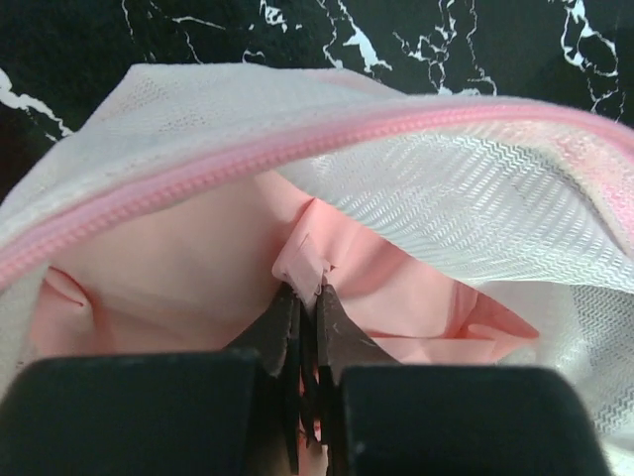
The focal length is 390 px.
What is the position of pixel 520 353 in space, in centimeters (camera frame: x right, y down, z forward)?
(8.0, 4.4, 15.2)

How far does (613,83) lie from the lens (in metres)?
0.20

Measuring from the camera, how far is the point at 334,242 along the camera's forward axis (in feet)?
0.48

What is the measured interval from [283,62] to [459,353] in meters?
0.14

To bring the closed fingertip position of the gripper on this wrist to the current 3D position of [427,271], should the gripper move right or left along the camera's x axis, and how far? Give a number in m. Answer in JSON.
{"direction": "right", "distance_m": 0.047}

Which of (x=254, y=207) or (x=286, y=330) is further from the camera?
(x=254, y=207)

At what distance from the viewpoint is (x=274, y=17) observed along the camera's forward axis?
14.2 cm

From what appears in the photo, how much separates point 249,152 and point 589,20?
200 mm

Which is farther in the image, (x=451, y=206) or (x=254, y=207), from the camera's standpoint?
(x=254, y=207)

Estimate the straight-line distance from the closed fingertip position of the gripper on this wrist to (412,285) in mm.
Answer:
43

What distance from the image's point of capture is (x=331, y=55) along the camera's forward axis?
0.15 meters

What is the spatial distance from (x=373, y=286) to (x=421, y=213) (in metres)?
0.05

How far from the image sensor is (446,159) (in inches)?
4.03

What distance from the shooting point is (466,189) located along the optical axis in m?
0.11

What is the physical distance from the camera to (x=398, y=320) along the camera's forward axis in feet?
0.53

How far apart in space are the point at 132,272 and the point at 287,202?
2.37 inches

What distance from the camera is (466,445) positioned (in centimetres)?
3.1

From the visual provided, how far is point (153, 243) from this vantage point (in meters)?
0.14

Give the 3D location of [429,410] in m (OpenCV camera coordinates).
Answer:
(0.011, 0.016, 0.037)

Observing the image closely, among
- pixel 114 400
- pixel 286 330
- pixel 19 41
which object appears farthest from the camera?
pixel 19 41

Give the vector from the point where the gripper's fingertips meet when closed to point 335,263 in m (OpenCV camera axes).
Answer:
(0.008, -0.011, 0.000)

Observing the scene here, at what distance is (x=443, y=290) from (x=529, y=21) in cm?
12.7

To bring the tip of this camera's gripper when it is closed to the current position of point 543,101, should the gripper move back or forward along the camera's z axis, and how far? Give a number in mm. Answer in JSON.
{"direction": "forward", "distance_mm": 37}

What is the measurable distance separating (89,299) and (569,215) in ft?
0.52

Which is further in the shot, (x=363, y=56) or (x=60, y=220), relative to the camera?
(x=363, y=56)

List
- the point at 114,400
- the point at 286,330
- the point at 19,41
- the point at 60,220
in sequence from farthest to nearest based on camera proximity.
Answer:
the point at 19,41 > the point at 286,330 > the point at 60,220 > the point at 114,400

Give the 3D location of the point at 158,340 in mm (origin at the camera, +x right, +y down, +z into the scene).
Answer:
(-62, 38, 148)
